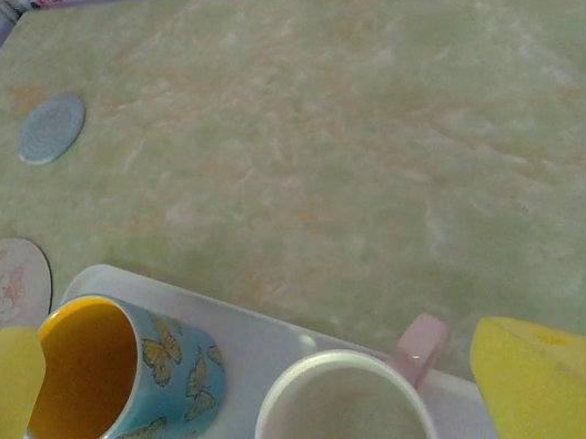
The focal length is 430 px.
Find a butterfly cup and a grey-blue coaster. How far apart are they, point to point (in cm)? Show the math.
Butterfly cup: pixel (115, 347), depth ~ 32.0 cm
Grey-blue coaster: pixel (51, 128), depth ~ 55.2 cm
Gap in the image plane ~ 24.3 cm
Depth gap = 55.2 - 32.0 = 23.2 cm
Straight-line distance = sqrt(gap in the image plane**2 + depth gap**2) = sqrt(24.3**2 + 23.2**2) = 33.6 cm
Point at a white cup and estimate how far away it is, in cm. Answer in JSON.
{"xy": [337, 394], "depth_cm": 26.0}
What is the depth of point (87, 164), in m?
0.496
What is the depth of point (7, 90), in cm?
64.9
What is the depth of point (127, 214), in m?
0.437
